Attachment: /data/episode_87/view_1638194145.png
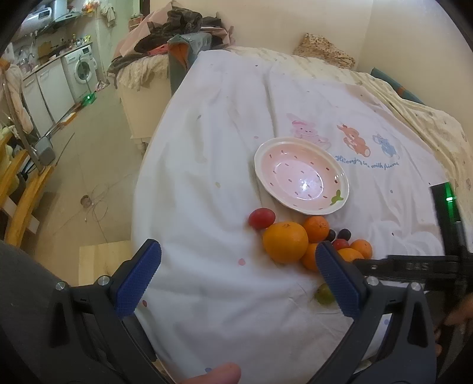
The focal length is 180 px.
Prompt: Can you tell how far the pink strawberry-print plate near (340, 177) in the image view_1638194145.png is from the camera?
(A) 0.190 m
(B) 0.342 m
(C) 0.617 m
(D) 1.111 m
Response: (B)

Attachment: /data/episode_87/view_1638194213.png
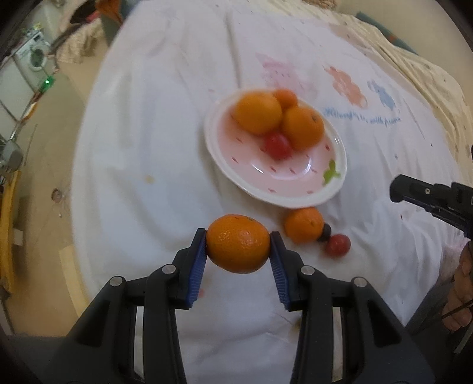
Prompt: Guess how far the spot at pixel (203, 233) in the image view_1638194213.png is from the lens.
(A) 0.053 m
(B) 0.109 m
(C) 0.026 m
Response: (B)

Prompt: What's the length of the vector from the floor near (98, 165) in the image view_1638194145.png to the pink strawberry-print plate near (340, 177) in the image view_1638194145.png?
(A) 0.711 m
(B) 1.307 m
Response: (B)

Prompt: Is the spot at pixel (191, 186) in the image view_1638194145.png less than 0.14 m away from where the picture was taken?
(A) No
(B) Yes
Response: (A)

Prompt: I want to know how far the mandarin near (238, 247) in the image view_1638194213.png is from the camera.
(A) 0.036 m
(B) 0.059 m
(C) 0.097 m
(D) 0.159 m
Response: (C)

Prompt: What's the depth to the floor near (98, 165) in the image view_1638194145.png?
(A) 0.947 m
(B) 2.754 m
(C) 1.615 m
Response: (A)

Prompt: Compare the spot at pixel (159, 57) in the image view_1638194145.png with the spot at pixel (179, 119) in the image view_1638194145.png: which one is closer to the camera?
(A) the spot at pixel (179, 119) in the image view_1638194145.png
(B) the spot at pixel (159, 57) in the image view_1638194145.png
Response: (A)

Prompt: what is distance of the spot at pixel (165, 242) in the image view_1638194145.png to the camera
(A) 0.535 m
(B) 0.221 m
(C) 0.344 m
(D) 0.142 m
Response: (B)

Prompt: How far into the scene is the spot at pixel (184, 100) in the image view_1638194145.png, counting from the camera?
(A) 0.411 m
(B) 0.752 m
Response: (A)

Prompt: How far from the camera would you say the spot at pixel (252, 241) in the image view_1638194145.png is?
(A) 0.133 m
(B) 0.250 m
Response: (B)

